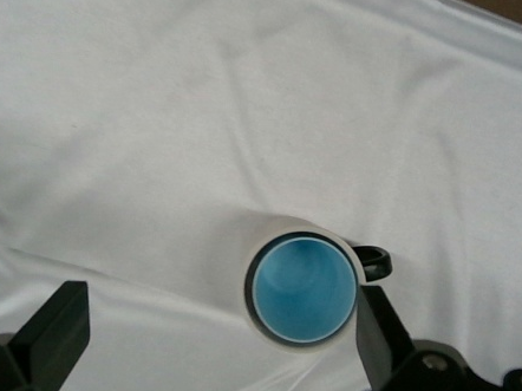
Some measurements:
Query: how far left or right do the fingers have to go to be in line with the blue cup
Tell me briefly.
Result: From here, 52 mm to the right.
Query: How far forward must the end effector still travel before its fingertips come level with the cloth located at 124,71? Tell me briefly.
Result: 272 mm in the pointing direction.
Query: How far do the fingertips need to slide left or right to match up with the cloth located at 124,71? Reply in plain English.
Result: Roughly 110 mm to the left for the cloth located at 124,71.
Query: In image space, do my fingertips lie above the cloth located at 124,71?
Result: No.
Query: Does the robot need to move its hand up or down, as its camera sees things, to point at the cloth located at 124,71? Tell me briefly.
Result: Nudge it up.
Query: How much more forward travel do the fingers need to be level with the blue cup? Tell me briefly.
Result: That'd be 231 mm.
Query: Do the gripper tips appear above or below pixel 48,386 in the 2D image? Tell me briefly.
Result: The gripper tips appear above pixel 48,386 in the 2D image.
